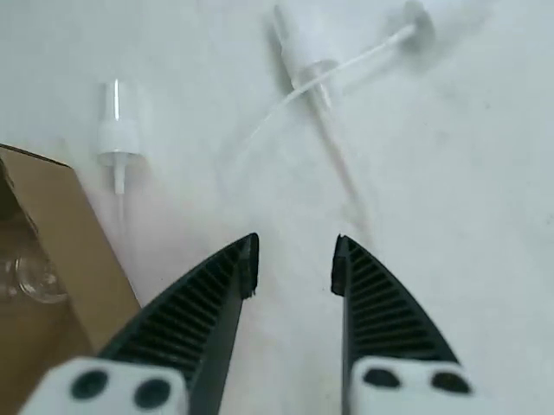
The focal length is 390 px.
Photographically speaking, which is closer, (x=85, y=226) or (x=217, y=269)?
(x=217, y=269)

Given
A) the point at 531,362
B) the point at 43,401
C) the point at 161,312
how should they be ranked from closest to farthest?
the point at 43,401 < the point at 161,312 < the point at 531,362

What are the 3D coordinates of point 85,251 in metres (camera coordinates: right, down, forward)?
(-0.089, 0.019, 0.175)

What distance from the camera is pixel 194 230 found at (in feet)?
0.649

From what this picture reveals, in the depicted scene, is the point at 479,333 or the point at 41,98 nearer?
the point at 479,333

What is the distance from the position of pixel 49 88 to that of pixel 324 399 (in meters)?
0.221

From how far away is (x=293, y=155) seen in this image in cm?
19.6

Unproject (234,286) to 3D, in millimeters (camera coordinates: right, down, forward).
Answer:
(-15, 23, 114)

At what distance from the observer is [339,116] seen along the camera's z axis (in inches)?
7.70

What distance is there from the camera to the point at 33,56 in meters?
0.227

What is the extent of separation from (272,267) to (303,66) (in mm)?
95

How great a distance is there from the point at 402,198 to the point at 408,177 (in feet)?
0.034

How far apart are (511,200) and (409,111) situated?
6.2 cm

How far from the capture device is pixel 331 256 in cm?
18.7

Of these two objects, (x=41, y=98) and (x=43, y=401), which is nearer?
(x=43, y=401)

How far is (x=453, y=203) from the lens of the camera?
182 mm

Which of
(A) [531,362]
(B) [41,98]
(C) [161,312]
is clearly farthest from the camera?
(B) [41,98]

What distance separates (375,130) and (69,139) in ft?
0.537

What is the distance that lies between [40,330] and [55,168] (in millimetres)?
84

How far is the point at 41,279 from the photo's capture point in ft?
0.663

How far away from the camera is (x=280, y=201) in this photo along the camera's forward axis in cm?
19.4

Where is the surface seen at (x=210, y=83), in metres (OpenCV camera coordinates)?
(-0.040, -0.066, 0.208)

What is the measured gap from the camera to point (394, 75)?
0.640 feet
